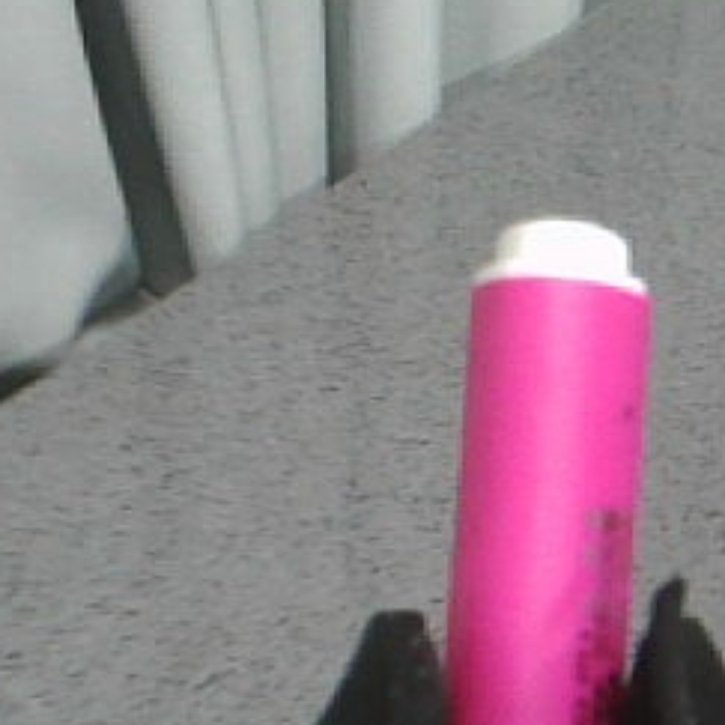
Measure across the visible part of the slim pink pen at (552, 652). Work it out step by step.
Actual size ≈ 1.3 cm
Opposite edges: (448, 647), (624, 657)
Size in the image = √((624 - 448)² + (657 - 647)²) = 176 px
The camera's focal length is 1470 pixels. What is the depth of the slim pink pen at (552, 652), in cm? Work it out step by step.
Depth = focal length · actual size / size in the image = 1470 · 1.3 / 176 = 10.9 cm
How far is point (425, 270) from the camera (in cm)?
53.4
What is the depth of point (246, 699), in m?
0.373
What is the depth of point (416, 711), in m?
0.094
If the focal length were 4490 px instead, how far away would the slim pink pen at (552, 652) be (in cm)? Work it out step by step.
Depth = focal length · actual size / size in the image = 4490 · 1.3 / 176 = 33.2 cm
